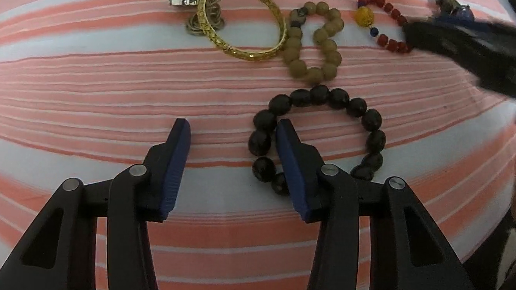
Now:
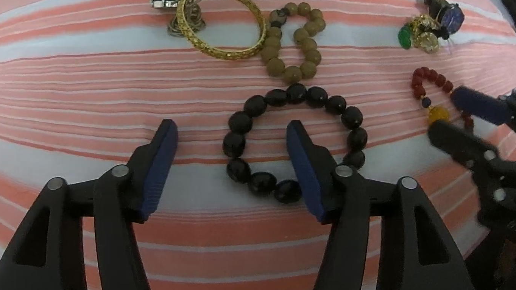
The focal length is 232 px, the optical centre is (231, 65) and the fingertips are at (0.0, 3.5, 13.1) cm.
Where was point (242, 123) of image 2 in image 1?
[266, 121]
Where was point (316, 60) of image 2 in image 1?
[336, 61]
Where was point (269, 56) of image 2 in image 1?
[291, 58]
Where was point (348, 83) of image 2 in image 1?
[369, 84]
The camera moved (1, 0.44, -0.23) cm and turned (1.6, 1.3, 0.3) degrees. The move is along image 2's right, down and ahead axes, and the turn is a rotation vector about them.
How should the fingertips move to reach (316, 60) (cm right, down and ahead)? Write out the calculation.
Match in image 1: (336, 61)
Lens distortion: too large to triangulate
Depth by eye ~ 14.3 cm
Right of the camera ~ 5.5 cm
Down from the camera ~ -0.3 cm
Offset = (right, down, depth) - fingertips = (5.5, -0.3, 14.3) - (0.0, 3.5, 13.1) = (5.5, -3.8, 1.2) cm
Between the fingers? no
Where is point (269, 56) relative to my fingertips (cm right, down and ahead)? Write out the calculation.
Match in image 1: (291, 58)
Lens distortion: small
Without the rotation = (291, 58) rotated by (-1.6, -1.3, -0.3) degrees = (285, 64)
Disparity in x = 285 - 269 = 16 px
Pixels from centre = 285 - 231 = 54 px
Depth = (focal length * move right - pixels from centre * move ahead) / disparity = (232 * 1 - 54 * (-0.23)) / 16 = (232 - (-12.42)) / 16 = 244.42 / 16 = 15.3 cm
Right of the camera = (x - centre x) * depth / focal length = (269 - 231) * 15.3 / 232 = 2.5 cm
Down from the camera = (y - centre y) * depth / focal length = (56 - 65) * 15.3 / 232 = -0.6 cm
Offset = (right, down, depth) - fingertips = (2.5, -0.6, 15.3) - (0.0, 3.5, 13.1) = (2.5, -4.1, 2.2) cm
Between the fingers? no
